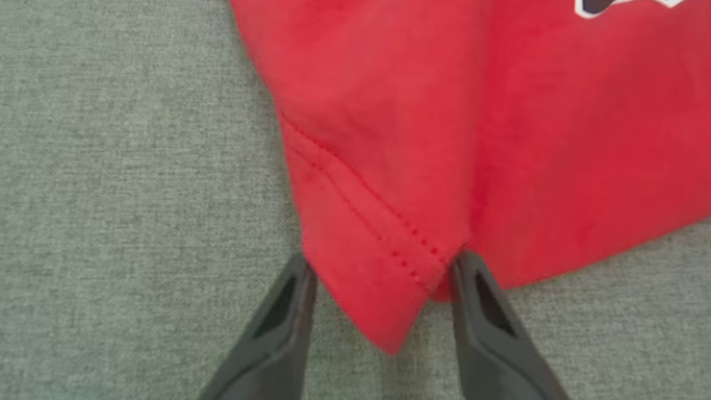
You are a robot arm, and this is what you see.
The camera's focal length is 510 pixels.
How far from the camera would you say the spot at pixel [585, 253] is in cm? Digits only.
14.4
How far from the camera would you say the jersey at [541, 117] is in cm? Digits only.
15.0
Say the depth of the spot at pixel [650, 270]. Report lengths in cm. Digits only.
14.3
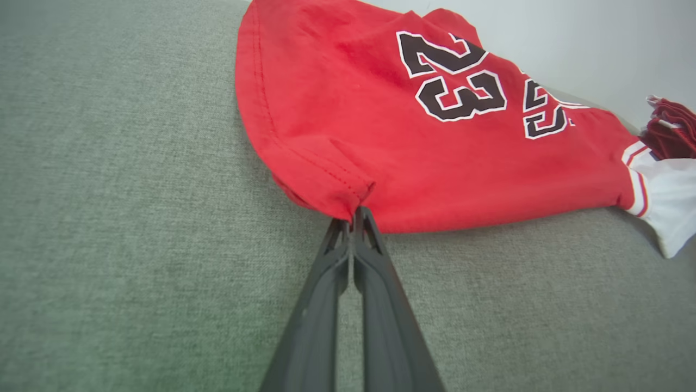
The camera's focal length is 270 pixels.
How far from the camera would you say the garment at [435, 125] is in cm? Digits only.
19.8
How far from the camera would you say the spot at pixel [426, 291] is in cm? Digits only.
12.8
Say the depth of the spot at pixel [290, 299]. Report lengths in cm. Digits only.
11.0
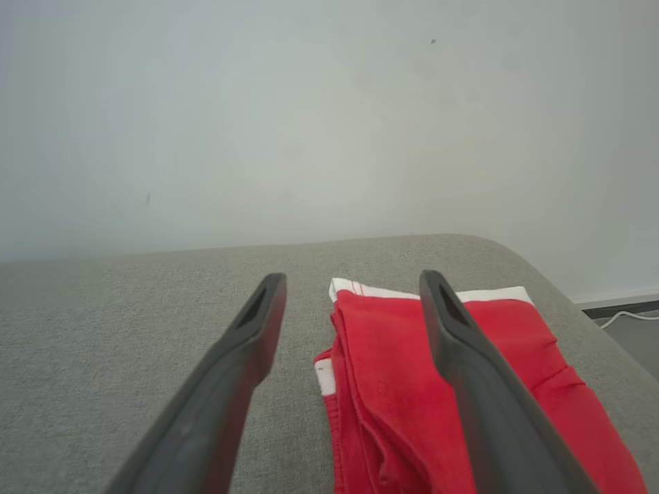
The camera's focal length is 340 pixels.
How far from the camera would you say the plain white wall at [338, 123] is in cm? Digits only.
43.6
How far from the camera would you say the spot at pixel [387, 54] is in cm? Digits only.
40.5
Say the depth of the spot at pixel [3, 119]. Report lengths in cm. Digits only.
40.7
